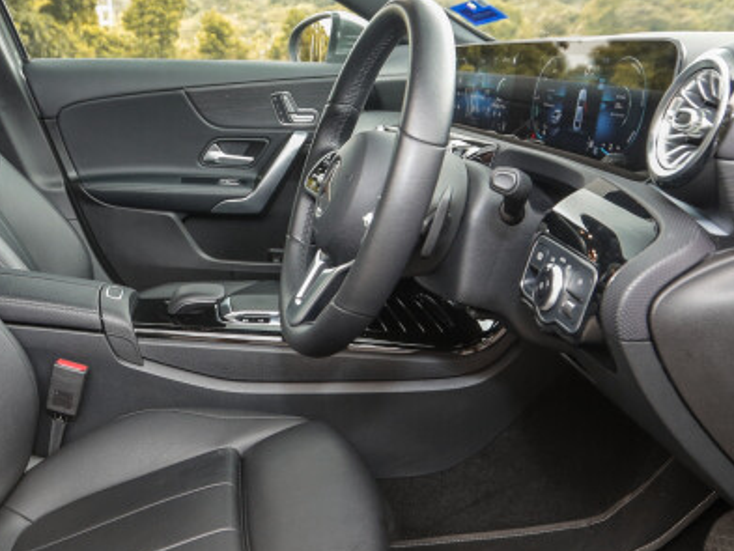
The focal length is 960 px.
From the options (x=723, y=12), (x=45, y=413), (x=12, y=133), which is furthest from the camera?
(x=12, y=133)

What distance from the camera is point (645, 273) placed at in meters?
1.09

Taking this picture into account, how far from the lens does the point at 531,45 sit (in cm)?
176

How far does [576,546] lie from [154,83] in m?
1.84

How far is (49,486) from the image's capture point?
4.76ft

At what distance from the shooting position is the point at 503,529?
1.81 m

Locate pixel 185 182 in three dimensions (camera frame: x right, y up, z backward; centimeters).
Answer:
(-54, 28, -283)

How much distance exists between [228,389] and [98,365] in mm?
243

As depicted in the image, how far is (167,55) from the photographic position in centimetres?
295

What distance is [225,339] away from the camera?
169 cm

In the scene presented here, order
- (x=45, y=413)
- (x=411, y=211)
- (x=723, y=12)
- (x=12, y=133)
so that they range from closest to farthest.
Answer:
(x=411, y=211) < (x=723, y=12) < (x=45, y=413) < (x=12, y=133)

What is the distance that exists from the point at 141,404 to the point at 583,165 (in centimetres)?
85

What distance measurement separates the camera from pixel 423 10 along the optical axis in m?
1.31

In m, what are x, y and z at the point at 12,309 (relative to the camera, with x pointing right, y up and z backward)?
(-0.65, -0.06, -1.67)

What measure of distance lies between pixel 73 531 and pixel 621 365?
760 millimetres

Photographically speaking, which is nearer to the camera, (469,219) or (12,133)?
(469,219)

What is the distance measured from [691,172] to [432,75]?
12.0 inches

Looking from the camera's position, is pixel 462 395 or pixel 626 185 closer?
pixel 626 185

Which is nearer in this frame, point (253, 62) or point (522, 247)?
point (522, 247)

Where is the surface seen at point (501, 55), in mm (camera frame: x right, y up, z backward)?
(237, 404, -1890)

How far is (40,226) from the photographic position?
2531mm

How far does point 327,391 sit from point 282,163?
4.02 ft

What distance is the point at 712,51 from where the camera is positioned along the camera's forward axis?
3.58 ft
